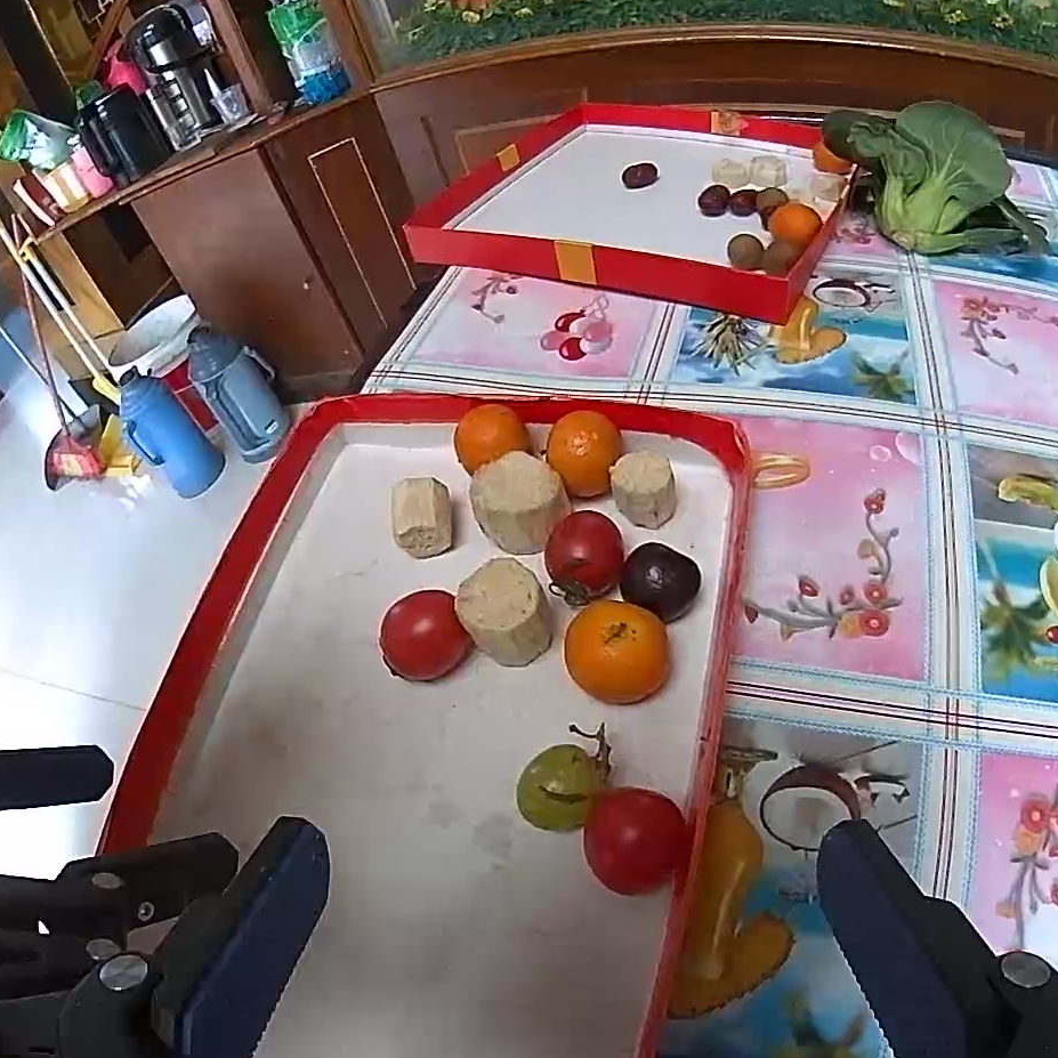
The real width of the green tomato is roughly 23 millimetres.
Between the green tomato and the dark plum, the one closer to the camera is the green tomato.
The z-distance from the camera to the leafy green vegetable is 316 millimetres.
